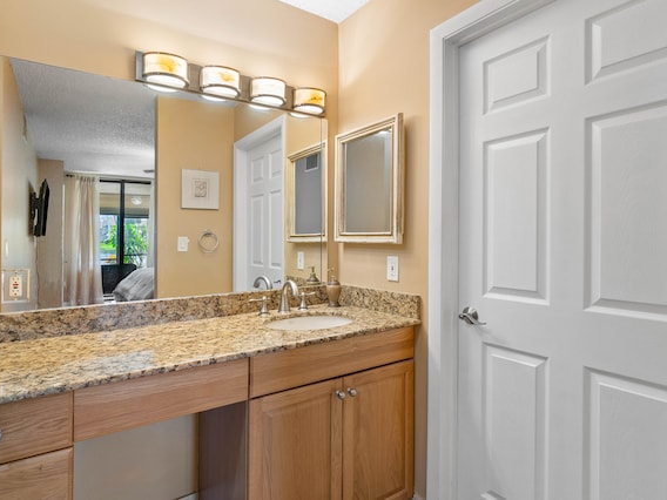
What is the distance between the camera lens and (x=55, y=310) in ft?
4.89

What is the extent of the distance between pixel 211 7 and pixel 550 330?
2.03 metres

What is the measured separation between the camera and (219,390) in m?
1.28

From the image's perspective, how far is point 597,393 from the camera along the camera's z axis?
1288 millimetres

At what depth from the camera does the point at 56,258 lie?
4.95 ft

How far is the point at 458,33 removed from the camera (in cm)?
163

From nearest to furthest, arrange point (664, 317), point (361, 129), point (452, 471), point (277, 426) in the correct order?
point (664, 317)
point (277, 426)
point (452, 471)
point (361, 129)

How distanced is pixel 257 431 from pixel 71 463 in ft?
1.80

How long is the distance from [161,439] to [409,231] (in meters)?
1.46

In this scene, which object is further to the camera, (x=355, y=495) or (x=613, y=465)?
(x=355, y=495)

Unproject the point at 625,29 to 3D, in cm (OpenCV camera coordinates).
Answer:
(90, -68, 122)

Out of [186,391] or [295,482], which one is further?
[295,482]

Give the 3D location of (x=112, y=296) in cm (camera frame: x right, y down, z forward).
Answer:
(-92, 19, 162)

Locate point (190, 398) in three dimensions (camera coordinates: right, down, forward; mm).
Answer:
(-450, 467, 1228)

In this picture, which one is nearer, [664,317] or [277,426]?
[664,317]

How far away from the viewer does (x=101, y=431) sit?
109 centimetres

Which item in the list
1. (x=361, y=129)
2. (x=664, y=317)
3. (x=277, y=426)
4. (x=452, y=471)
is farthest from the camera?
(x=361, y=129)

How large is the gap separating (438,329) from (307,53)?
5.40ft

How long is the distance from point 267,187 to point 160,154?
0.56 m

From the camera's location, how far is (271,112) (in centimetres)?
208

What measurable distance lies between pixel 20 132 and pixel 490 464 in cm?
225

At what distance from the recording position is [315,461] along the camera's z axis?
59.1 inches

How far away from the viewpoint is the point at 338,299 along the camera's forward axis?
2231mm
